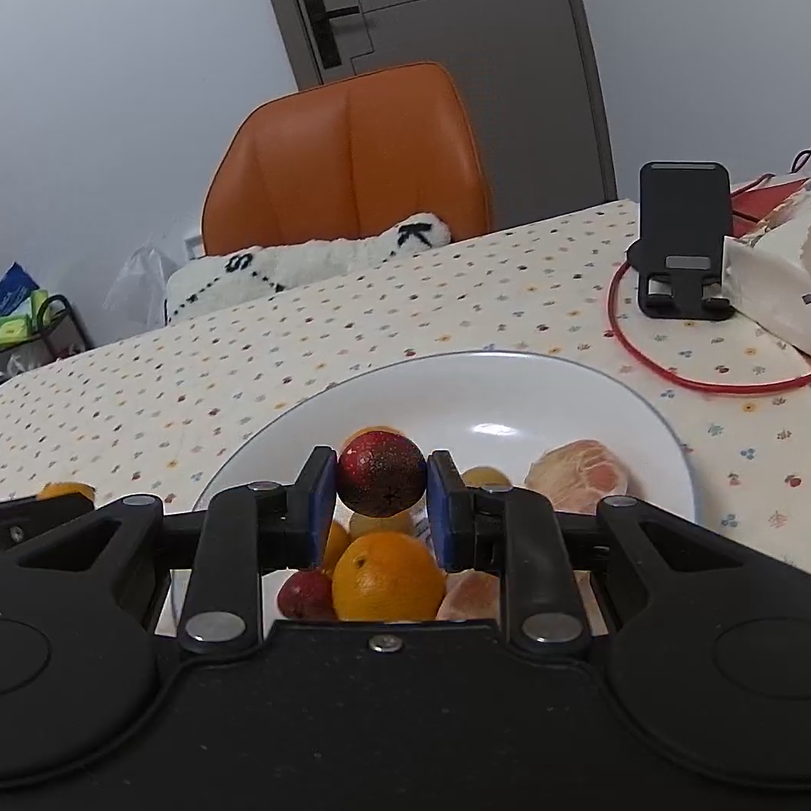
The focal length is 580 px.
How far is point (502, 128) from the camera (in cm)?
167.5
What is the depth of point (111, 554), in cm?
7.1
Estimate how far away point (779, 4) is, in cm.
69.0
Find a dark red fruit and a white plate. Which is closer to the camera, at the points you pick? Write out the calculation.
Dark red fruit: pixel (383, 474), depth: about 13.0 cm
White plate: pixel (498, 408), depth: about 27.6 cm
Comparison: 13.0 < 27.6
Answer: dark red fruit
